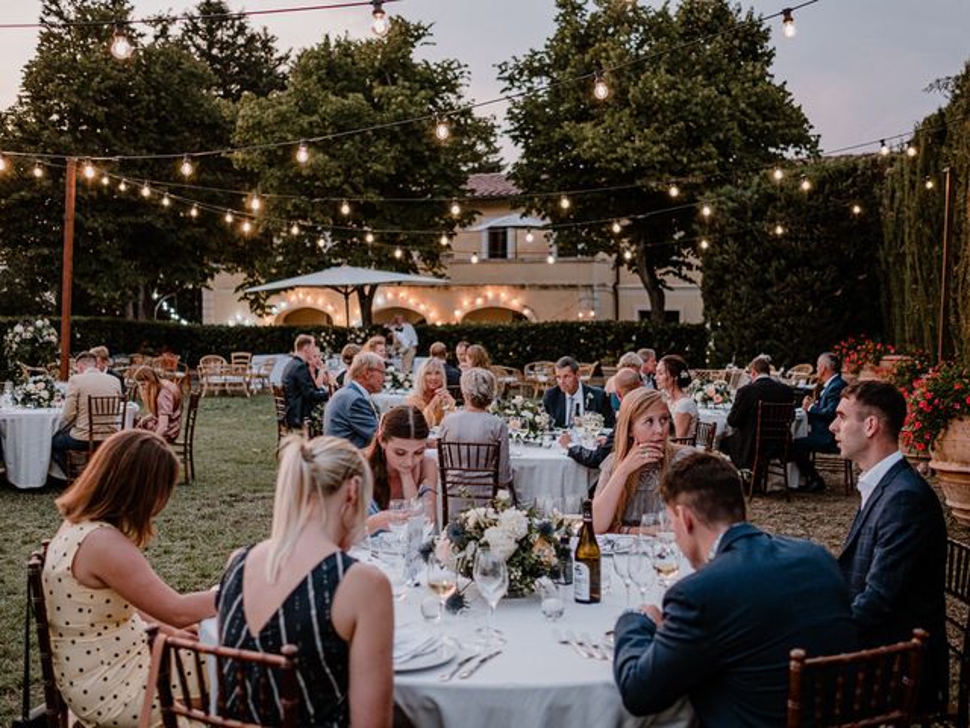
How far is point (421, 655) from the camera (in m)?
2.502
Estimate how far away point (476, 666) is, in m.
2.480
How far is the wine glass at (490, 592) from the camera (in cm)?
276.4
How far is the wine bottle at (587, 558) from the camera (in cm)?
310.2
